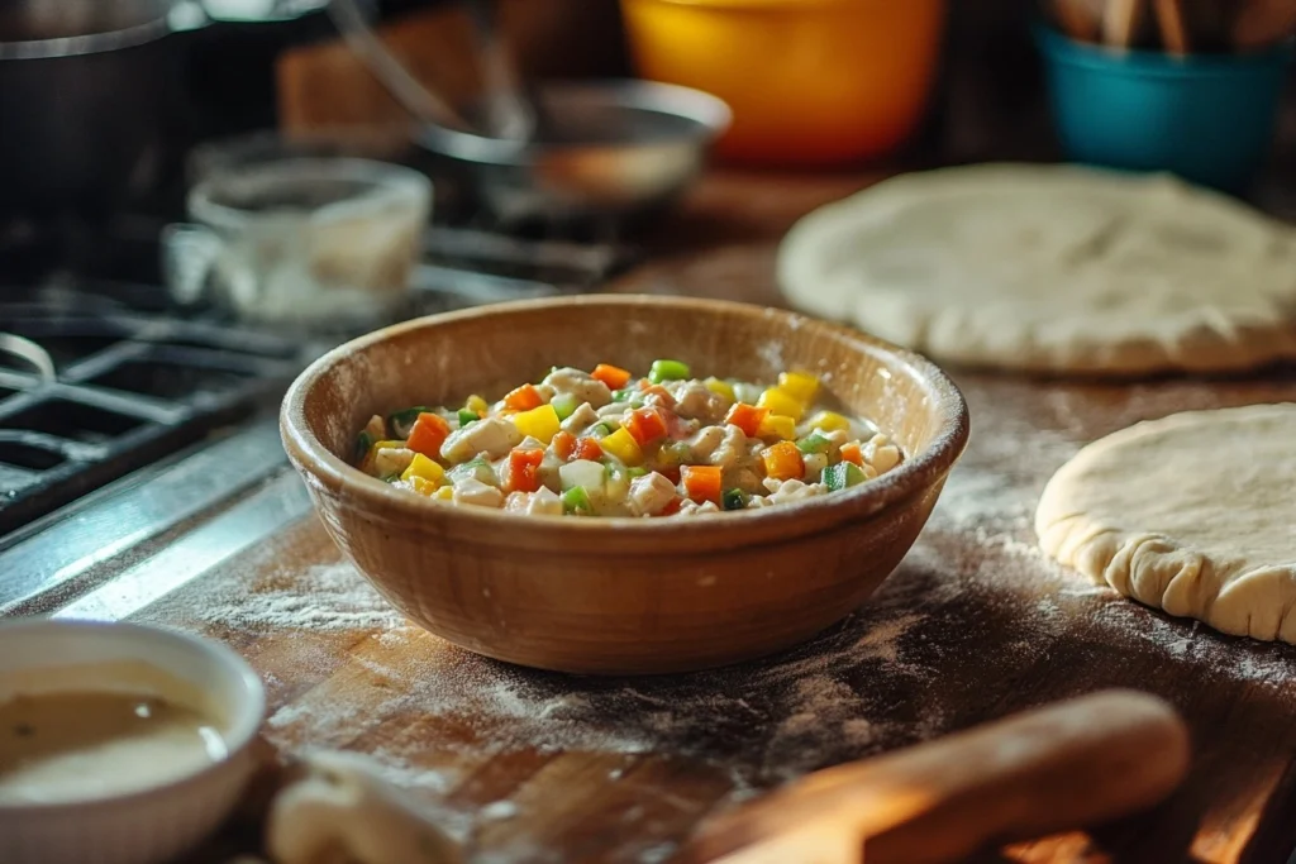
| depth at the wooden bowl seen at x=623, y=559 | 813 mm |
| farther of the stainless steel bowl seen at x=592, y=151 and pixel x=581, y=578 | the stainless steel bowl seen at x=592, y=151 |
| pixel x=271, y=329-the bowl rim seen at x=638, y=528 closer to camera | the bowl rim seen at x=638, y=528 |
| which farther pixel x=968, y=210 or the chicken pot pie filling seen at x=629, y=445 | pixel x=968, y=210 |
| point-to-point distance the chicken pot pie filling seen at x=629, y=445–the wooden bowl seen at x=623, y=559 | 90 mm |
